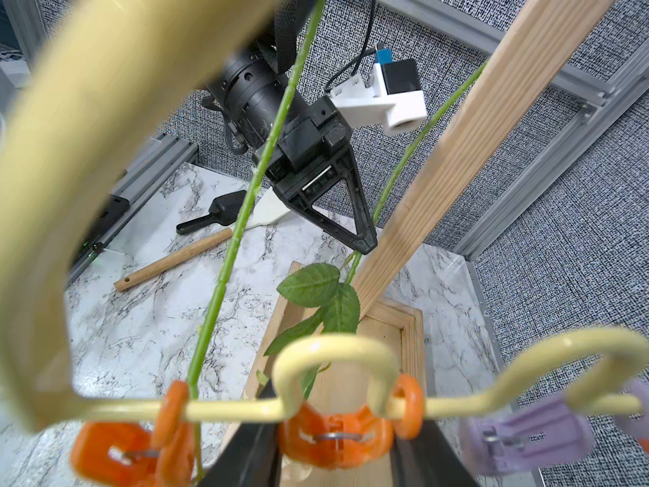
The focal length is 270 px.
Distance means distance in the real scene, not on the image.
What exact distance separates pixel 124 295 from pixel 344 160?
0.381 meters

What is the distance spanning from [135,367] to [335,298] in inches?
11.60

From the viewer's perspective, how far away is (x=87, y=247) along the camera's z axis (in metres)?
0.423

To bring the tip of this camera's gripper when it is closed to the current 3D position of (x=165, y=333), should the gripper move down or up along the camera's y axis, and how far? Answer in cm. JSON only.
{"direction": "down", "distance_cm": 6.6}

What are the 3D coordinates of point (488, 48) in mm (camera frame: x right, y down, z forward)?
(269, -298, 427)

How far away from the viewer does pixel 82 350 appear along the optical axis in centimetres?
34.8

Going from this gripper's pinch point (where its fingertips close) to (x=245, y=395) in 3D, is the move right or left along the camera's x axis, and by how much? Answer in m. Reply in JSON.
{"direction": "left", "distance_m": 0.097}

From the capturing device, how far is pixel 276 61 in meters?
0.198

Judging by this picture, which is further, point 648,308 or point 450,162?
point 648,308

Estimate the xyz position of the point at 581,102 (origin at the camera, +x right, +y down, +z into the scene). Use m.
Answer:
(0.467, -0.238, 0.468)

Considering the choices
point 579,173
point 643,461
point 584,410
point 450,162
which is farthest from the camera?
point 579,173

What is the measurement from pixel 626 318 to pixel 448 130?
402mm

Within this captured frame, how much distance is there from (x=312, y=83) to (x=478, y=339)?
0.580 meters

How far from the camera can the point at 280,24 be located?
0.569ft

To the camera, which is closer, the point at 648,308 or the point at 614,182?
the point at 648,308

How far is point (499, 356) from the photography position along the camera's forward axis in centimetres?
53.7

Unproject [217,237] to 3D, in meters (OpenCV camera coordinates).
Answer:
(-0.188, -0.010, 0.492)

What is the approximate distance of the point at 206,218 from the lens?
20.39 inches

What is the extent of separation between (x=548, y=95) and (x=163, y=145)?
0.791 m

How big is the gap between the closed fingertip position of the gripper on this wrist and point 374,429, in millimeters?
20

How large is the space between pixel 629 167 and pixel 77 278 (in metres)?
0.867

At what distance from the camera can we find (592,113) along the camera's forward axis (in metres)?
0.461

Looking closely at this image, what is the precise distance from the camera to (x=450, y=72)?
1.576ft

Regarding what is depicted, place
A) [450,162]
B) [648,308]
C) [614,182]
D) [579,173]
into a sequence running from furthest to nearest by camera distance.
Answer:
[579,173]
[614,182]
[648,308]
[450,162]

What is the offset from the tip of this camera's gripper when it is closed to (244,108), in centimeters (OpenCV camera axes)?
(-6.3, -14.1, 10.5)

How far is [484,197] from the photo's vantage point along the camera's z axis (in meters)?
0.625

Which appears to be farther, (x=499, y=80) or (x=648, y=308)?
(x=648, y=308)
